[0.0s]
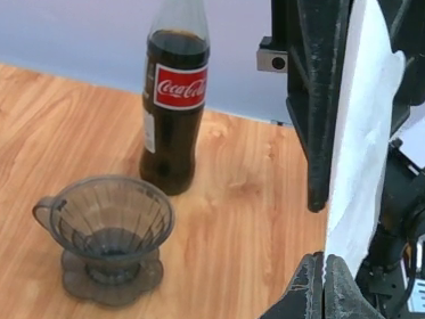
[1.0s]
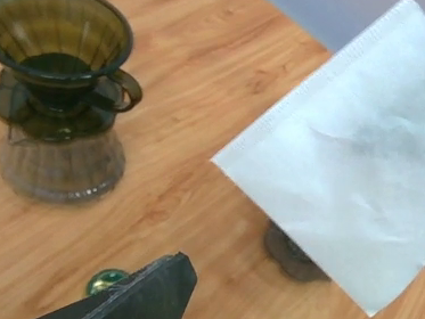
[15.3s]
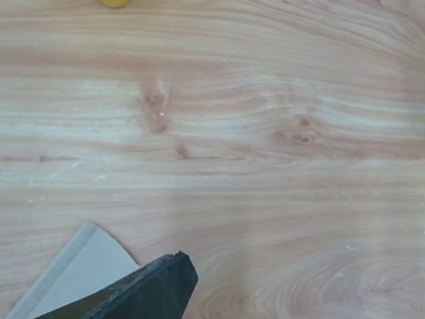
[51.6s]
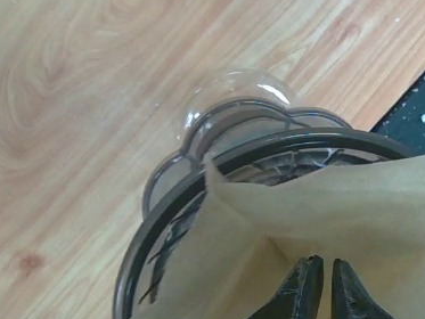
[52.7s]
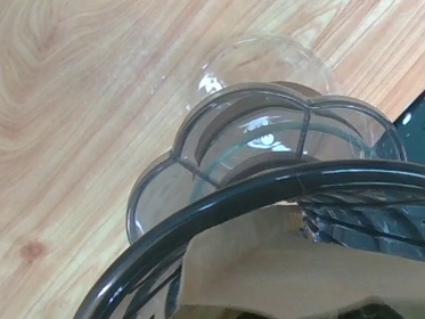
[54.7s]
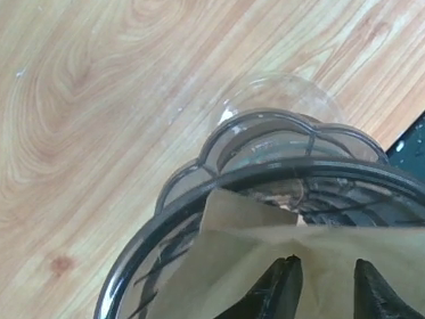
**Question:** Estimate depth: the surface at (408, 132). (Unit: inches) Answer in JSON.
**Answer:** {"estimate_in": 12.2}

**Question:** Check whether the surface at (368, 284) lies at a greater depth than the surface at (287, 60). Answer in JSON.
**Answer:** {"estimate": false}

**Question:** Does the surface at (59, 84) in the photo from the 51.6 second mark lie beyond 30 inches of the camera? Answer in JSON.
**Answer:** {"estimate": false}

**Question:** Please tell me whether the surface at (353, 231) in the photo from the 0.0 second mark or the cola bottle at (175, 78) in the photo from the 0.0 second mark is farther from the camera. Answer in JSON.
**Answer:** {"estimate": "cola bottle at (175, 78) in the photo from the 0.0 second mark"}

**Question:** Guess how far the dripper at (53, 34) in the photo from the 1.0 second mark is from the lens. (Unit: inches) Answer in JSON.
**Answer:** {"estimate_in": 17.6}

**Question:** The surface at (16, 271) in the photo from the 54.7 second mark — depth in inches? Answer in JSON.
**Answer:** {"estimate_in": 14.2}

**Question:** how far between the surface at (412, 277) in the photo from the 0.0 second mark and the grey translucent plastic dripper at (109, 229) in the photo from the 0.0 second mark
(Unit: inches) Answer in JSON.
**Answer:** {"estimate_in": 13.0}

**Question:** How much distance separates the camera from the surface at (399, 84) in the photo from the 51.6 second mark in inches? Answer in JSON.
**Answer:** {"estimate_in": 12.9}

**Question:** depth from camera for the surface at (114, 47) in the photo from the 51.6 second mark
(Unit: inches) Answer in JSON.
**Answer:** {"estimate_in": 12.4}

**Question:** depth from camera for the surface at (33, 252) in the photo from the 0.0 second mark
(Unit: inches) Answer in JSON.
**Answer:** {"estimate_in": 20.8}

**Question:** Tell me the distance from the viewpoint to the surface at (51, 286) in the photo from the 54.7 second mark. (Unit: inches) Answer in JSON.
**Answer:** {"estimate_in": 14.3}

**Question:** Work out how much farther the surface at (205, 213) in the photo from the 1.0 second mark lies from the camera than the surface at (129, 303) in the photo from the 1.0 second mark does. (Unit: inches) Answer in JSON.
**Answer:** {"estimate_in": 16.5}

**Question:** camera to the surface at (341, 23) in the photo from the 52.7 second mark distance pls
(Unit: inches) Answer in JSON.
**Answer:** {"estimate_in": 10.6}

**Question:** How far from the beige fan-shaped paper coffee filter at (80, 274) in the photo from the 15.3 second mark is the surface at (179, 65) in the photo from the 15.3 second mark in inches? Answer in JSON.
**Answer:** {"estimate_in": 5.4}

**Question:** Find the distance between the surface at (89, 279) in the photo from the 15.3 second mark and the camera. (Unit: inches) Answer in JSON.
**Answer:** {"estimate_in": 11.3}

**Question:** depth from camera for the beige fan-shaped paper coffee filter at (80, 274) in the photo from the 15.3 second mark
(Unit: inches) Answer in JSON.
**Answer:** {"estimate_in": 11.3}

